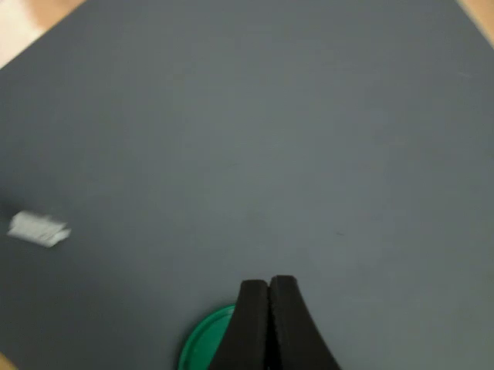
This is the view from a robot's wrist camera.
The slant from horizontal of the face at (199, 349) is 3°.
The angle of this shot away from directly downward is 11°.
